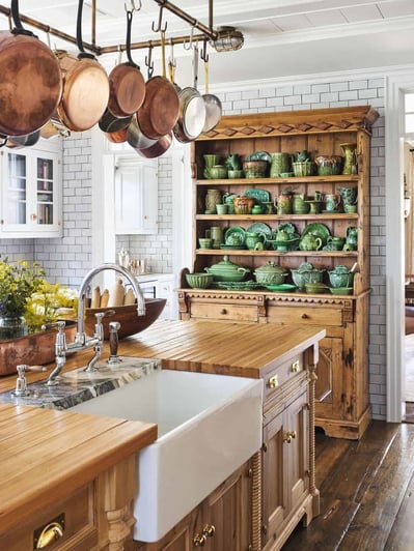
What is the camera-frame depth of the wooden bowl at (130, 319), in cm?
301.8
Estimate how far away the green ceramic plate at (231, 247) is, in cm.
552.3
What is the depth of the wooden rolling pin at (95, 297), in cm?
310.0
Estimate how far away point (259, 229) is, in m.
5.582
